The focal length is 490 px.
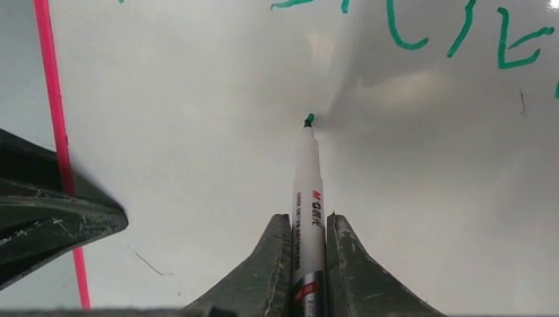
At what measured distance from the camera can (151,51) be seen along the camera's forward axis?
0.19m

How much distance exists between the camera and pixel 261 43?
6.92 inches

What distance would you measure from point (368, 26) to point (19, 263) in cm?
18.6

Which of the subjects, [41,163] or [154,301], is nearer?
[41,163]

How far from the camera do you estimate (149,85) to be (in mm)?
196

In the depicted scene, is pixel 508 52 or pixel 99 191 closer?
pixel 508 52

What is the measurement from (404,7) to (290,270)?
10.1cm

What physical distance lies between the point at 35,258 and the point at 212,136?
10.5 centimetres

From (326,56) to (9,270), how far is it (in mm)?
171

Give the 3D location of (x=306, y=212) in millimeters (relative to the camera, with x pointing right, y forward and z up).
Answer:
(7, 131, -15)

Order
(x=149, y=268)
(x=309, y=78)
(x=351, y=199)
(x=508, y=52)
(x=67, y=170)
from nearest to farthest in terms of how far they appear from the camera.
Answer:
1. (x=508, y=52)
2. (x=309, y=78)
3. (x=351, y=199)
4. (x=67, y=170)
5. (x=149, y=268)

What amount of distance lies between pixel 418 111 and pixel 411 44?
0.03 m

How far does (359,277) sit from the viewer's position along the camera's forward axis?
0.298ft

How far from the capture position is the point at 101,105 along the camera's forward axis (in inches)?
8.16

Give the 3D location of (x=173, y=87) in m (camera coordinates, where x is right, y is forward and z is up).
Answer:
(-0.041, 0.194, 0.028)

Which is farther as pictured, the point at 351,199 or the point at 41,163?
the point at 41,163

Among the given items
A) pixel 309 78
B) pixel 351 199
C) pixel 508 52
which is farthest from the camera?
pixel 351 199

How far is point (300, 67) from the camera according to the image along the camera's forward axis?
17.8cm

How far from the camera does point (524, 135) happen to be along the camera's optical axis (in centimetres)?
17.3

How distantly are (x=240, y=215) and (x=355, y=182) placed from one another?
5.8 cm

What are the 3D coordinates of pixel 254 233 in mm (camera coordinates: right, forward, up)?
(-12, 232, -36)

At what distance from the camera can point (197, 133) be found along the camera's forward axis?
20.4 centimetres

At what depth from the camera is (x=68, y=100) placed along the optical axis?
209mm
